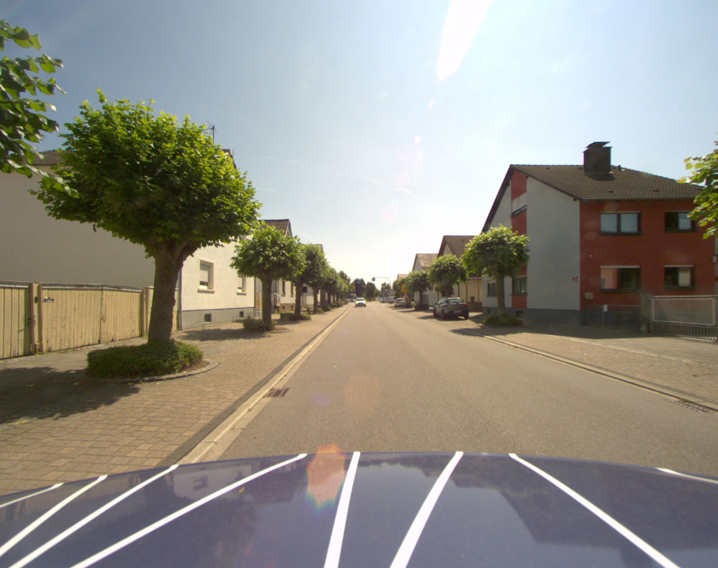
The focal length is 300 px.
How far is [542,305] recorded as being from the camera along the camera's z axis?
17.9m

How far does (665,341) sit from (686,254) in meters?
8.17

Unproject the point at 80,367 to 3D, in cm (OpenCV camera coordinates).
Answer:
(-609, 184, 650)

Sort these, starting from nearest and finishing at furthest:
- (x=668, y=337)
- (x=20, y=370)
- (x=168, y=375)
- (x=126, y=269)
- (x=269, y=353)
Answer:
(x=168, y=375) → (x=20, y=370) → (x=269, y=353) → (x=668, y=337) → (x=126, y=269)

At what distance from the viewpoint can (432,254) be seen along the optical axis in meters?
56.1

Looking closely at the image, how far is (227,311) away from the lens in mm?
16918

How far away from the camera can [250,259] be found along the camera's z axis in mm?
12208

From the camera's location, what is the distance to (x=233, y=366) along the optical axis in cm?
727

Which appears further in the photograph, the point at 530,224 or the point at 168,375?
the point at 530,224

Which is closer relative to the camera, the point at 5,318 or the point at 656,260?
the point at 5,318

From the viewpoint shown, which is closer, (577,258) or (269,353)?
(269,353)

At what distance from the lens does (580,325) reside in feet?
48.5

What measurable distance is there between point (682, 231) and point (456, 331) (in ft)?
39.0

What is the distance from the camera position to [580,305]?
1479 centimetres

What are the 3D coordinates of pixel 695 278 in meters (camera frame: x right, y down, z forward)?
(16.20, -0.21, 14.75)

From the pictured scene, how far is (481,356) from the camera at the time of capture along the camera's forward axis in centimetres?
842

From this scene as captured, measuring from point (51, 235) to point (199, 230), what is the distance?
38.9ft

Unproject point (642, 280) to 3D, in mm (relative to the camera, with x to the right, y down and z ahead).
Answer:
(13734, -124, 14803)

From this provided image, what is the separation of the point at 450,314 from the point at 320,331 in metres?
9.71

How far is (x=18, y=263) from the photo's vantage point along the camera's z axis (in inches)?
488

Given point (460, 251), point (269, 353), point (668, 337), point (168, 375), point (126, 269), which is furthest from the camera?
point (460, 251)

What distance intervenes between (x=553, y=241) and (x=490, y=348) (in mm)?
10635

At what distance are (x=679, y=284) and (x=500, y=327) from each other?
8.81 m
